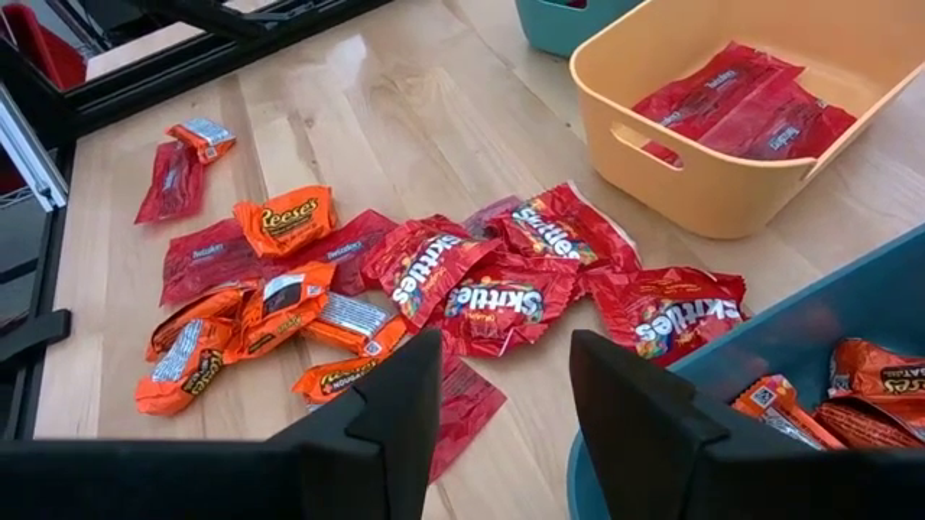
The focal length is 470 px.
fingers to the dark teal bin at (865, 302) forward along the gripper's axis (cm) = 9
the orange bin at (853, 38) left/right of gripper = right
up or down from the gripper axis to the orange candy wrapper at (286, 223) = down
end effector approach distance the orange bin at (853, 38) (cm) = 25
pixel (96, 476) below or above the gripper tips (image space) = below
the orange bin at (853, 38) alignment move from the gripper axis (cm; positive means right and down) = [25, -9]
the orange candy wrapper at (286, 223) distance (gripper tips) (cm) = 27
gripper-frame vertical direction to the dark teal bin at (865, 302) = down
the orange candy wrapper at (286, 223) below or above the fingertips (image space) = above
